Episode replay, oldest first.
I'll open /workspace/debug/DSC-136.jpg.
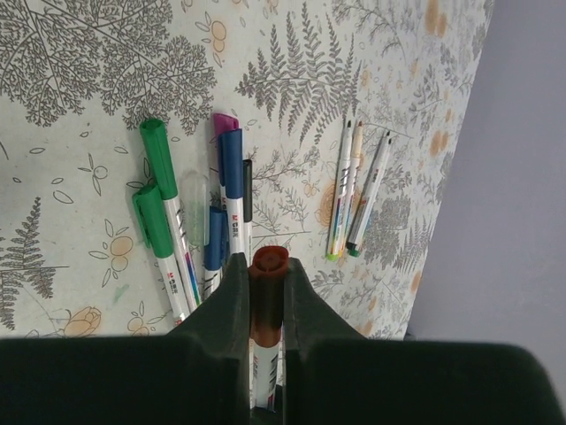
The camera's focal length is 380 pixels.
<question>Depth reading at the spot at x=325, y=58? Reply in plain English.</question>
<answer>From where the picture was taken, the spot at x=325, y=58 is about 302 millimeters away.</answer>
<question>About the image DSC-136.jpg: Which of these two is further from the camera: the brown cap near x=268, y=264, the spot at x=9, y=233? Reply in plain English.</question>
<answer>Of the brown cap near x=268, y=264 and the spot at x=9, y=233, the camera is farther from the spot at x=9, y=233.</answer>
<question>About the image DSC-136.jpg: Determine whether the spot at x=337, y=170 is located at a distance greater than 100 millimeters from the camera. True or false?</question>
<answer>true</answer>
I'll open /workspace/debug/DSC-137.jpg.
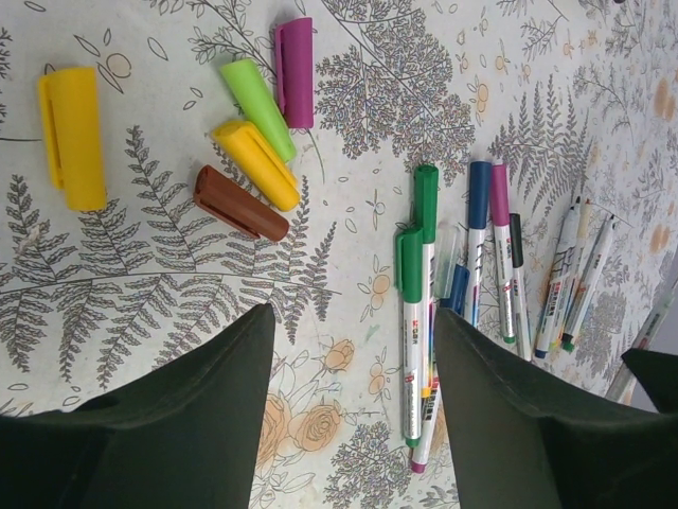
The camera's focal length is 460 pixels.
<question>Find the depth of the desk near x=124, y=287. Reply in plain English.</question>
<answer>The range from the camera to the desk near x=124, y=287 is 164 millimeters.</answer>
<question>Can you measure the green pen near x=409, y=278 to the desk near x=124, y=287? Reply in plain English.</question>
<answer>The actual distance between the green pen near x=409, y=278 and the desk near x=124, y=287 is close to 141 millimeters.</answer>
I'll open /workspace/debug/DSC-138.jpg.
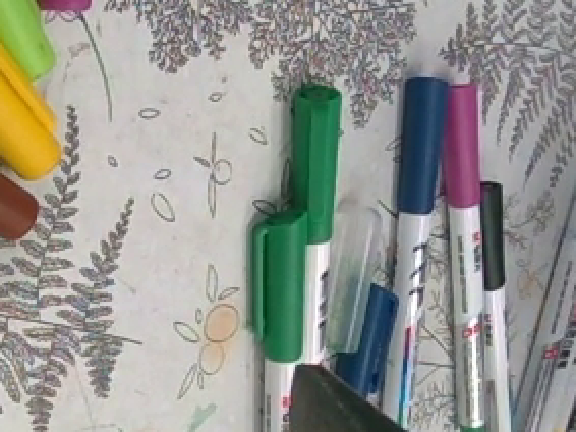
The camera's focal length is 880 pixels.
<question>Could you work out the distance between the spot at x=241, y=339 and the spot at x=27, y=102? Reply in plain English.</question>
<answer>The straight-line distance between the spot at x=241, y=339 and the spot at x=27, y=102 is 103 millimeters.</answer>
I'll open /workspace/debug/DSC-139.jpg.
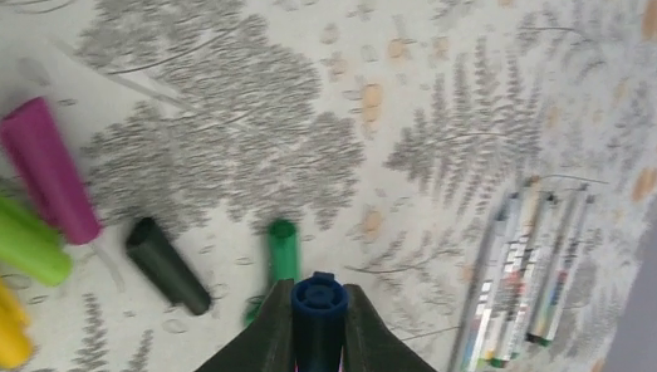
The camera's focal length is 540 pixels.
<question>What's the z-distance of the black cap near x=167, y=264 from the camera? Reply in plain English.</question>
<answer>The distance from the camera to the black cap near x=167, y=264 comes out to 173 millimeters.</answer>
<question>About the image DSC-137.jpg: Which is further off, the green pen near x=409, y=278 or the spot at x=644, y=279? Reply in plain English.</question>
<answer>Between the green pen near x=409, y=278 and the spot at x=644, y=279, the greater distance from the camera belongs to the spot at x=644, y=279.</answer>
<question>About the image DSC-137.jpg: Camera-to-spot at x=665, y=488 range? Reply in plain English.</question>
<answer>The depth of the spot at x=665, y=488 is 41 millimeters.</answer>
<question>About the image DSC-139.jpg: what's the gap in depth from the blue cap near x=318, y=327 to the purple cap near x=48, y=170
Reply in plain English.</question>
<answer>The depth offset of the purple cap near x=48, y=170 relative to the blue cap near x=318, y=327 is 24 millimeters.</answer>
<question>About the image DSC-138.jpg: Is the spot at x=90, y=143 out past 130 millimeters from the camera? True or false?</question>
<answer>true</answer>
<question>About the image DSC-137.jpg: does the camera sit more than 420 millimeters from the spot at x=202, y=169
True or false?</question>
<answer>false</answer>
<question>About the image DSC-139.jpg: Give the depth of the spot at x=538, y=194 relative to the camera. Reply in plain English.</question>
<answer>Along the camera's viewing axis, the spot at x=538, y=194 is 374 millimeters out.</answer>
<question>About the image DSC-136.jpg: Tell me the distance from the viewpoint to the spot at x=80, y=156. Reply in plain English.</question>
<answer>The camera sees the spot at x=80, y=156 at a depth of 173 millimeters.</answer>
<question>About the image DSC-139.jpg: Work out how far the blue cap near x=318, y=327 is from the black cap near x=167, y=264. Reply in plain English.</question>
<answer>In the real scene, the blue cap near x=318, y=327 and the black cap near x=167, y=264 are separated by 74 millimeters, point to point.</answer>
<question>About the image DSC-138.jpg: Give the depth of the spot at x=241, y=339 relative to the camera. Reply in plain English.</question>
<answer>The camera sees the spot at x=241, y=339 at a depth of 243 millimeters.</answer>
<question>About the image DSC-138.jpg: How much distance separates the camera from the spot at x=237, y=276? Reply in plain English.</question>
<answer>The distance between the lens and the spot at x=237, y=276 is 237 millimeters.</answer>
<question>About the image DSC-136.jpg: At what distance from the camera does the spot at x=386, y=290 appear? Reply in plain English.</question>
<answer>The distance between the lens and the spot at x=386, y=290 is 550 millimeters.</answer>
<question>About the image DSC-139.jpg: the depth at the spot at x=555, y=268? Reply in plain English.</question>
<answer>The estimated depth of the spot at x=555, y=268 from the camera is 423 millimeters.</answer>
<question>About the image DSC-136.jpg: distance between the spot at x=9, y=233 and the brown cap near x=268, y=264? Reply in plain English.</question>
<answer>The distance separating the spot at x=9, y=233 and the brown cap near x=268, y=264 is roughly 116 millimeters.</answer>
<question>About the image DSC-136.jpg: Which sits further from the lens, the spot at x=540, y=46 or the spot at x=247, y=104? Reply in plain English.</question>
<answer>Of the two, the spot at x=247, y=104 and the spot at x=540, y=46, the farther is the spot at x=540, y=46.</answer>
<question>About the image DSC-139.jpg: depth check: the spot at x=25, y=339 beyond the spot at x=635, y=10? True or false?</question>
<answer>false</answer>
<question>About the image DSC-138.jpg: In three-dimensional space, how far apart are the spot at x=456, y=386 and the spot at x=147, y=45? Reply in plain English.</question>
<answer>Measured point to point, the spot at x=456, y=386 and the spot at x=147, y=45 are 198 millimeters apart.</answer>
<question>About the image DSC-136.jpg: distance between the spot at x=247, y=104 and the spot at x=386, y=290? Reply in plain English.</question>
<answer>The spot at x=247, y=104 and the spot at x=386, y=290 sit about 394 millimeters from each other.</answer>
